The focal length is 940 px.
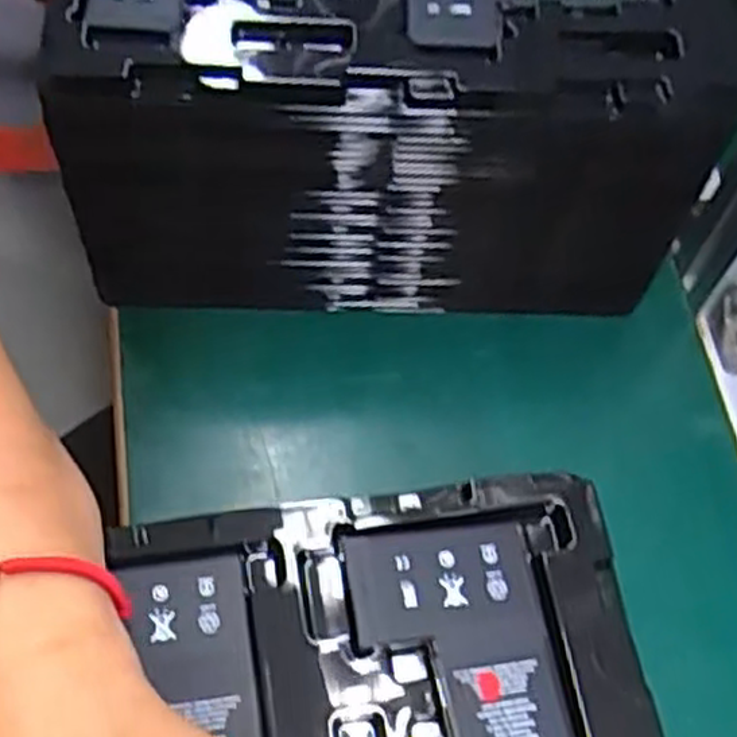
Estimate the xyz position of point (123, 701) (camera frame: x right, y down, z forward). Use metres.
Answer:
(-0.065, 0.089, 0.239)

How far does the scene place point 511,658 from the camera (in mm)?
301

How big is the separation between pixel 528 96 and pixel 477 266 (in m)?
0.103

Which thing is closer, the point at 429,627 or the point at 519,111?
the point at 429,627

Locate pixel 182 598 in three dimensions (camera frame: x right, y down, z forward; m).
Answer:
(-0.062, 0.077, 0.305)

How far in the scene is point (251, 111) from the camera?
38.5cm

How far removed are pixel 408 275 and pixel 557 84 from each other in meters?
0.122

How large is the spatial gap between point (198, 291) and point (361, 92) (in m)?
0.144

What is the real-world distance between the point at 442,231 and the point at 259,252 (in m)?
0.087

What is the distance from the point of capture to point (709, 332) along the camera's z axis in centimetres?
51.1

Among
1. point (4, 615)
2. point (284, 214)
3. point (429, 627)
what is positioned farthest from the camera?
point (284, 214)

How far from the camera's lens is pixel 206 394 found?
481 millimetres

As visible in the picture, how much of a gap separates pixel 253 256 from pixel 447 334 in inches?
4.26

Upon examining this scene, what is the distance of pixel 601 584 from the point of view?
31.7 centimetres

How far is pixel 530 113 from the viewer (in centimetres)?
39.3

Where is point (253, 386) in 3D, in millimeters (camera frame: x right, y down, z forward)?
(-59, 10, 483)

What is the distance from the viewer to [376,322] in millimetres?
498

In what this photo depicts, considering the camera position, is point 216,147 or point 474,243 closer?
point 216,147

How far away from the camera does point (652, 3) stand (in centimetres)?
41.2

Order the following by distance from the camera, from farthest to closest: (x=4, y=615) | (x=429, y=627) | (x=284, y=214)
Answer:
1. (x=284, y=214)
2. (x=429, y=627)
3. (x=4, y=615)

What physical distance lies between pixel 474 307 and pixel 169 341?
0.159m

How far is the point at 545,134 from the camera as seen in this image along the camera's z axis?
1.311ft

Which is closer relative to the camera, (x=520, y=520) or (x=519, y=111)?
(x=520, y=520)
